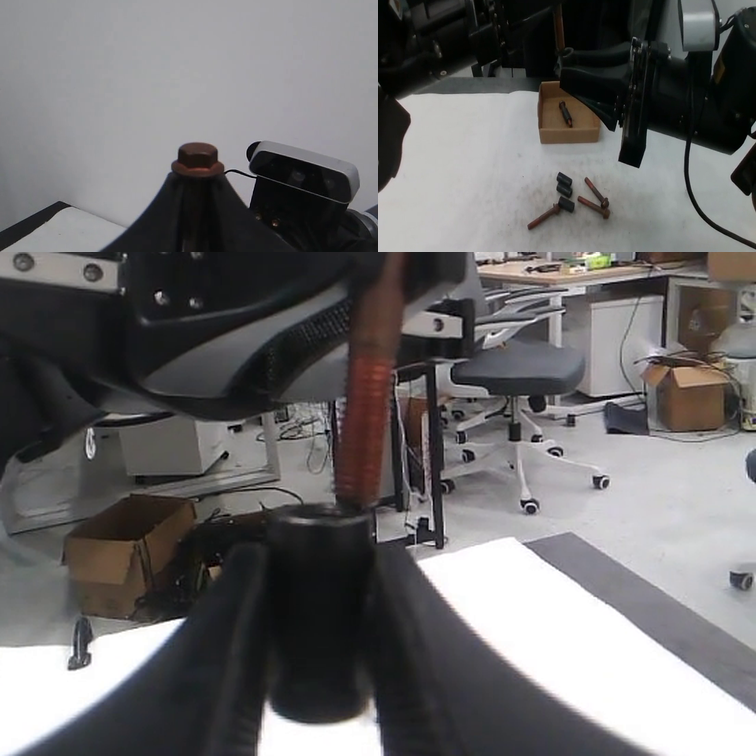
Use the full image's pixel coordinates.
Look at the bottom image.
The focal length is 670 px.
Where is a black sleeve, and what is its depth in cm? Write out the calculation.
Position in the image: (318, 638)
Edge pixels: (320, 504), (320, 724)
Span in the image = 724 − 504 = 220 px
Actual span ≈ 3.4 cm
Depth = focal length × actual span / span in the image = 670 × 3.4 / 220 = 10.4 cm
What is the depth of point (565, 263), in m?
3.712
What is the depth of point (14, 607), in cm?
218.3
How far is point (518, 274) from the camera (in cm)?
347.5
